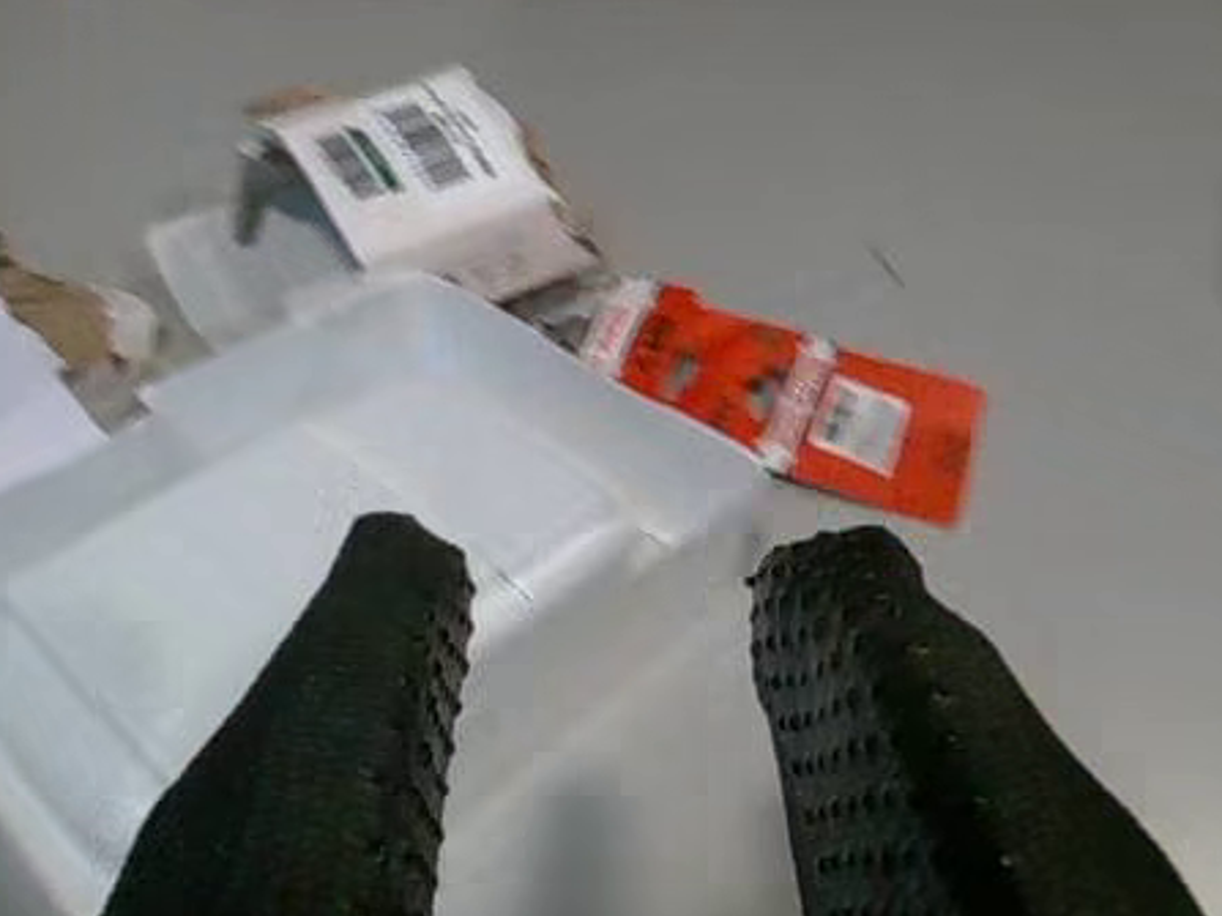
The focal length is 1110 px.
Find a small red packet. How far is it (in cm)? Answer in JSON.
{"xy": [865, 427], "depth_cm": 26.6}
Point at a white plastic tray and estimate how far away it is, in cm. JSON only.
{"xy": [31, 654], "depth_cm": 17.3}
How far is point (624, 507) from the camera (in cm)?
20.3
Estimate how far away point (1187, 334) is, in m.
0.30
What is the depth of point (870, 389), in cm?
27.6
